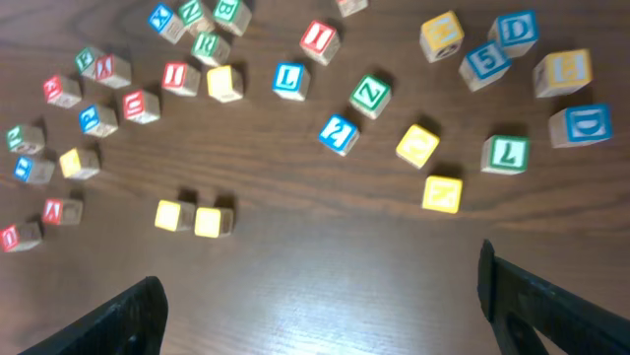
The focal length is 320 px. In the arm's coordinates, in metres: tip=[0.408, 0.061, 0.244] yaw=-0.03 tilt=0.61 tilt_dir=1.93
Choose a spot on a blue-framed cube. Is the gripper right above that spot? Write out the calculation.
Blue-framed cube: at (340, 132)
Going straight down, the gripper lands at: (374, 240)
Gap right in the image ~ -0.030 m
Gap up in the image ~ 0.109 m
Image right, in the arm's axes = (cos(yaw), sin(yaw)) = (cos(-0.03), sin(-0.03)) = (1.000, -0.030)
Image up, in the arm's axes = (-sin(yaw), cos(yaw)) = (0.030, 1.000)
Move = gap right * image right + gap up * image up = -0.030 * (1.000, -0.030) + 0.109 * (0.030, 1.000) = (-0.027, 0.110) m
New position = tip + move = (0.408, 0.061) + (-0.027, 0.110) = (0.381, 0.171) m
Length of the move = sqrt((-0.027)**2 + 0.110**2) = 0.113 m
Lined up (within 0.02 m)? 0.113 >= 0.02, so no
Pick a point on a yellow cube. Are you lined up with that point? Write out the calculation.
Yellow cube: at (443, 188)
Going straight down, the gripper lands at: (374, 240)
Gap right in the image ~ 0.066 m
Gap up in the image ~ 0.051 m
Image right, in the arm's axes = (cos(yaw), sin(yaw)) = (cos(-0.03), sin(-0.03)) = (1.000, -0.030)
Image up, in the arm's axes = (-sin(yaw), cos(yaw)) = (0.030, 1.000)
Move = gap right * image right + gap up * image up = 0.066 * (1.000, -0.030) + 0.051 * (0.030, 1.000) = (0.068, 0.049) m
New position = tip + move = (0.408, 0.061) + (0.068, 0.049) = (0.476, 0.110) m
Length of the move = sqrt(0.068**2 + 0.049**2) = 0.084 m
Lined up (within 0.02 m)? 0.084 >= 0.02, so no
